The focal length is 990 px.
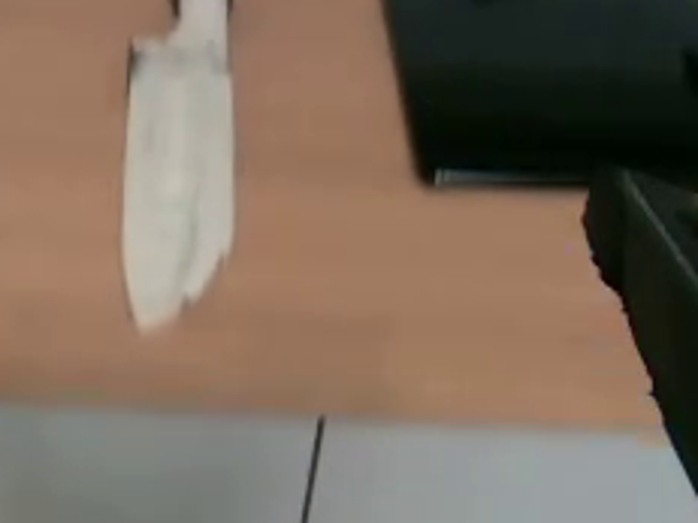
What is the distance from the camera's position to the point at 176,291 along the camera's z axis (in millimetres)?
327

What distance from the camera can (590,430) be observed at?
1.070 ft

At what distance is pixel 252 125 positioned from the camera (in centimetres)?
38.8

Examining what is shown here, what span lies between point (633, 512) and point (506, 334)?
0.082 m

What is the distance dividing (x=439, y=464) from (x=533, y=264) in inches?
3.01

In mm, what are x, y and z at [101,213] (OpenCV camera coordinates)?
(-89, -18, 346)

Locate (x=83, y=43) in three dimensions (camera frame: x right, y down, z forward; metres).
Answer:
(-0.114, -0.094, 0.411)

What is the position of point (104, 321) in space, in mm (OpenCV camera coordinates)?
(-81, 20, 319)

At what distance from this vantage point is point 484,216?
0.372 meters

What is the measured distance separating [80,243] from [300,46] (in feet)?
0.476

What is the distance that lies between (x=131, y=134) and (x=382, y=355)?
4.91 inches

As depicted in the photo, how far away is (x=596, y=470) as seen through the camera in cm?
34.4

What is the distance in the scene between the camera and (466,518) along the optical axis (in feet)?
1.206

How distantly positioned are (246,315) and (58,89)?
13.6 centimetres

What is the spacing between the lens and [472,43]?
0.437 meters

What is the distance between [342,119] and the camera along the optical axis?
39.8 cm

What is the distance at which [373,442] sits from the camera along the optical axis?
0.329 m

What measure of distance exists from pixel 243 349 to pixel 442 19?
19.8 centimetres
